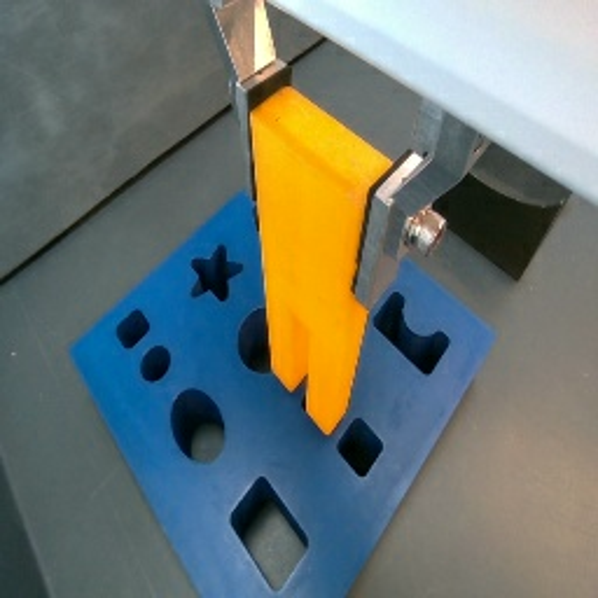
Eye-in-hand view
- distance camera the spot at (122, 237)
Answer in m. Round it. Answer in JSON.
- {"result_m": 0.39}
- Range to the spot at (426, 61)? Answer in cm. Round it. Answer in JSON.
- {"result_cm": 7}
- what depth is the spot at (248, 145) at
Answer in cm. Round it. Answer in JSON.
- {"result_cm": 14}
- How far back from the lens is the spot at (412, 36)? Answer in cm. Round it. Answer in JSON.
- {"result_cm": 7}
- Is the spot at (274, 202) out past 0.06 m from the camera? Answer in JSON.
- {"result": true}
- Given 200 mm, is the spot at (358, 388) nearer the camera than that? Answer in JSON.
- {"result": false}
